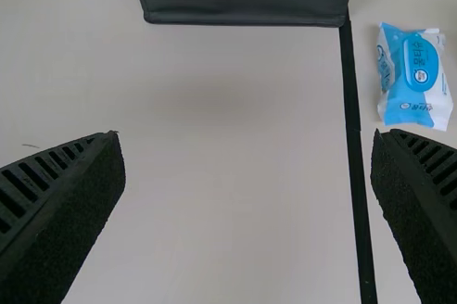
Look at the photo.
the pack width (real): 0.079 m
the pack estimated length: 0.119 m
